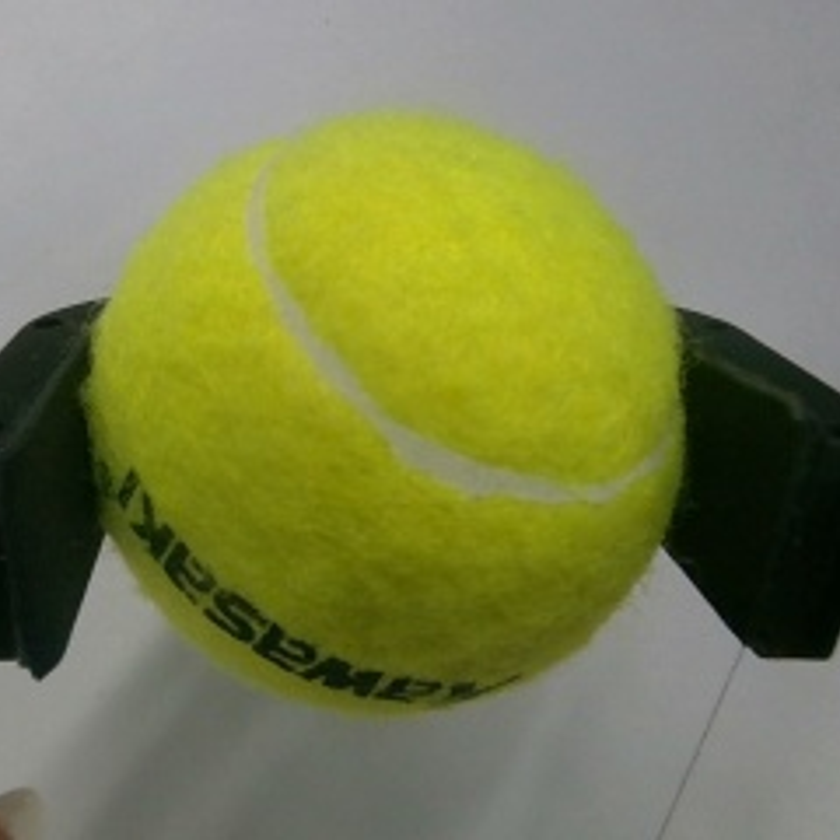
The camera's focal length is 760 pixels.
The tennis ball at column 386, row 411: how wide? 2.6 inches
i need the depth for the tennis ball at column 386, row 411 2.7 inches
